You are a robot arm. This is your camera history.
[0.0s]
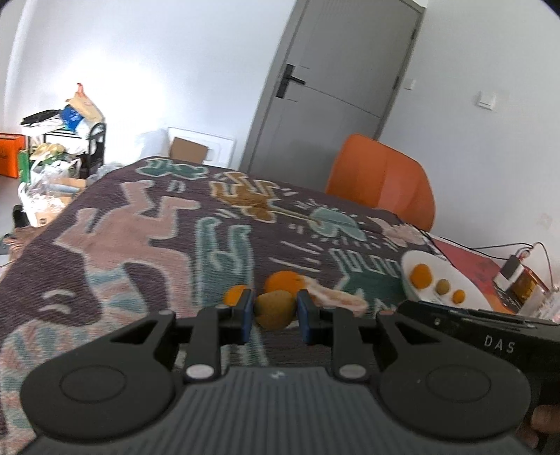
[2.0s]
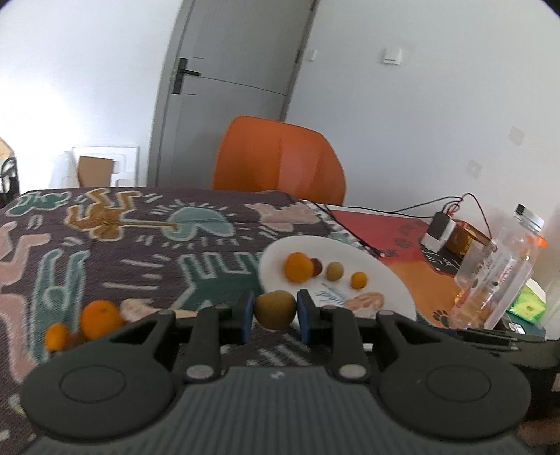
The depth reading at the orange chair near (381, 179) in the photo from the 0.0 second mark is 86.6 cm.
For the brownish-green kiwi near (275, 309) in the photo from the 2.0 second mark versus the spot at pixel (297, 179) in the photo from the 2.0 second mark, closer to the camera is the brownish-green kiwi near (275, 309) in the photo from the 2.0 second mark.
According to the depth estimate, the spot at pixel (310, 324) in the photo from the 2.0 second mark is 9.9 cm from the camera.
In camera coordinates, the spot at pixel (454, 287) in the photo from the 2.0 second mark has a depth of 45.3 cm.
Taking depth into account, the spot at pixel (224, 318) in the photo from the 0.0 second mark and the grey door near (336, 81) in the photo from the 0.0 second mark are 177.4 cm apart.
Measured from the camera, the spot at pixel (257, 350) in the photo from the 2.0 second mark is 23.0 cm away.
